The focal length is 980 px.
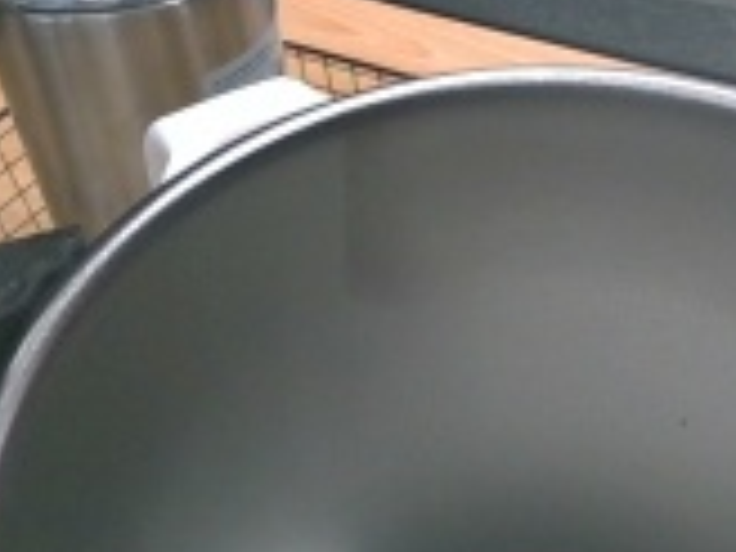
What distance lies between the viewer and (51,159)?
30.1 cm

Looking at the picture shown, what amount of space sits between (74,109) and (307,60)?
25.6 centimetres

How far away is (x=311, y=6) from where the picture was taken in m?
0.574

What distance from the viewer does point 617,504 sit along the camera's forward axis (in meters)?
0.099

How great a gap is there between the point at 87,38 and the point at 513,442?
0.683ft

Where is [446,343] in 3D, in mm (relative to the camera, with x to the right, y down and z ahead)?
(8, 6, 95)

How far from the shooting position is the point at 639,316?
92mm

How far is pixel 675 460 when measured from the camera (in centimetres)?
9.5

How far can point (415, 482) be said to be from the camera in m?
0.100

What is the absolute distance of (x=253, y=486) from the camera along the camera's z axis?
3.61 inches

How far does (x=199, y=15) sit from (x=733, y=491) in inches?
8.63

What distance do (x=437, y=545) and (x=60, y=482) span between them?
4.4 centimetres

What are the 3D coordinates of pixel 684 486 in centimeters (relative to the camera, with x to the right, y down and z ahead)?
(3.1, 2.1, 9.5)

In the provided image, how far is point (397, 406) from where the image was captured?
97mm

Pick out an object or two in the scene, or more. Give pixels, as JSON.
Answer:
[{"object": "white handle", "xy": [226, 123]}]
